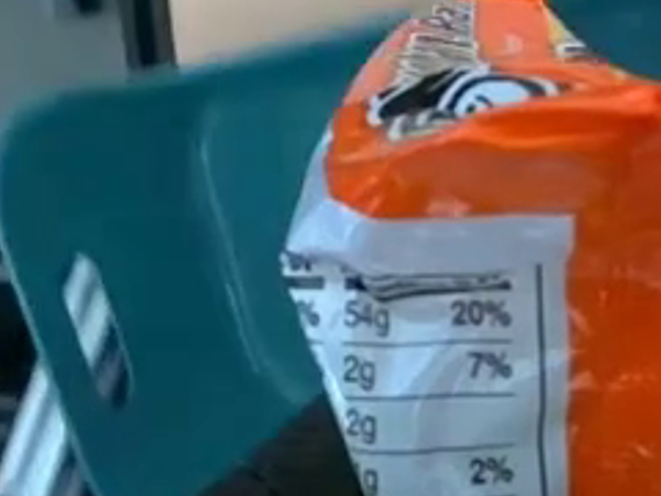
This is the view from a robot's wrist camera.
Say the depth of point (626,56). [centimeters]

about 22.2 cm

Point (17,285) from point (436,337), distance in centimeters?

about 19.9 cm

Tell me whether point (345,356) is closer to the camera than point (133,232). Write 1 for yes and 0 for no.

1

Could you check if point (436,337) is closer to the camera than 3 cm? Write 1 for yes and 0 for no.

0

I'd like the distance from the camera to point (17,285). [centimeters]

about 24.5 cm

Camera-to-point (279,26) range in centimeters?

about 27.8 cm

